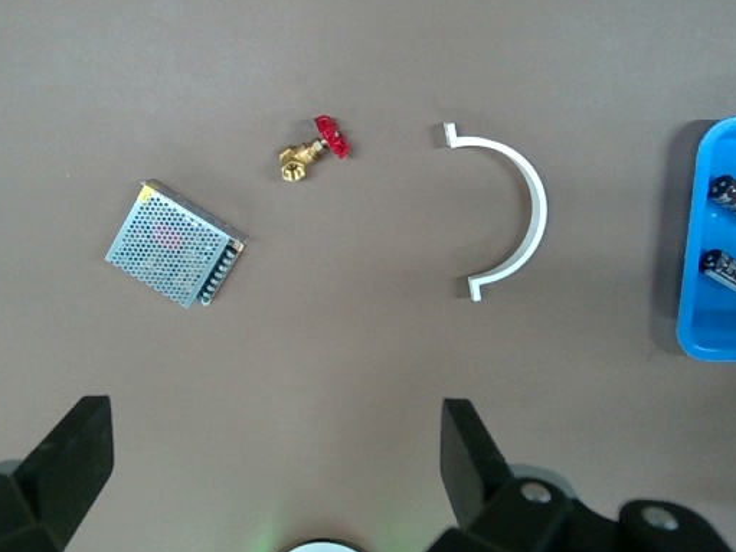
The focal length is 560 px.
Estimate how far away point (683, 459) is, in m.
0.660
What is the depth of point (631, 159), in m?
0.602
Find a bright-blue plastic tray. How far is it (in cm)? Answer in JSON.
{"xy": [720, 320], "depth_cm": 62.4}
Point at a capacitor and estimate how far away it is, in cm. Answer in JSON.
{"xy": [717, 263], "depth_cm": 58.7}
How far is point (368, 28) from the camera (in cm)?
59.4
